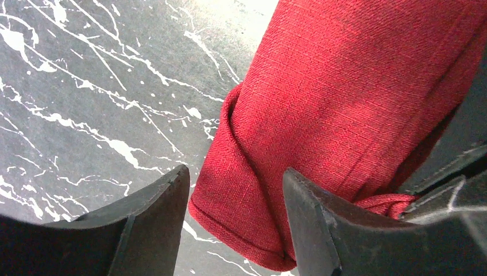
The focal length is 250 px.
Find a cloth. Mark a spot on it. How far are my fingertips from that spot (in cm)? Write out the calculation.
Where the fingertips would meet: pixel (234, 170), depth ≈ 14.9 cm
Cloth: pixel (357, 80), depth ≈ 12.2 cm
Forward = object depth - fingertip depth = 12.2 - 14.9 = -2.7 cm
Right of the fingertips ≈ 6.1 cm
Down from the fingertips ≈ -4.7 cm
Distance = √(forward² + right² + down²) = √((-2.7)² + 6.1² + (-4.7)²) = 8.2 cm
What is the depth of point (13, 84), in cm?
19.0
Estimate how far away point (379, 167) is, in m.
0.133
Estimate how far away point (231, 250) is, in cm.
19.6
